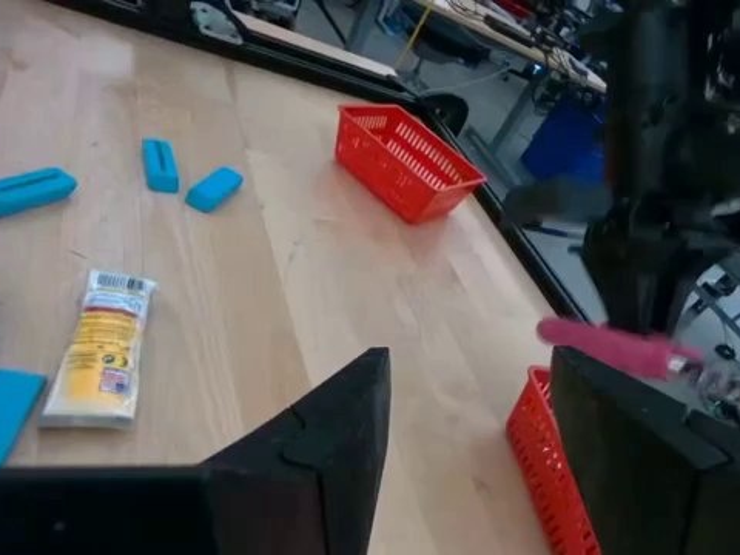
If objects were handed over in order from the top of the image to the bottom, which of the yellow packet at [91, 400] or the light-blue block at [208, 193] would be handed over first?
the light-blue block

To touch the light-blue block at [208, 193], would the camera have to travel farther than the yellow packet at [91, 400] is from it?
yes

With image rows numbered from the top starting at zero, is the row number of the light-blue block at [208, 193] smaller than that of the yellow packet at [91, 400]?
yes

If a point cloud filter discards everything beyond a cutoff distance, which of the yellow packet at [91, 400] or the light-blue block at [208, 193] could survive while the other is cut?
the yellow packet

